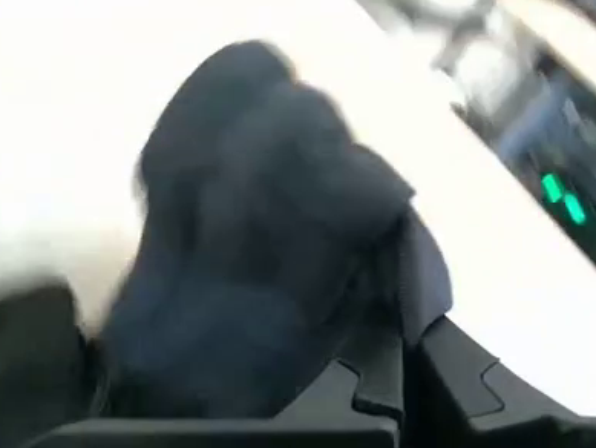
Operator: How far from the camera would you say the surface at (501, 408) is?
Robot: ~5.8 cm
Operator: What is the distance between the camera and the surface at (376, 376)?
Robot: ~6.9 cm
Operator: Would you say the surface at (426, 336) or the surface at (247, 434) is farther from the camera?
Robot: the surface at (426, 336)
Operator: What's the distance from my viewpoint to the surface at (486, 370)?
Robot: ~6.8 cm
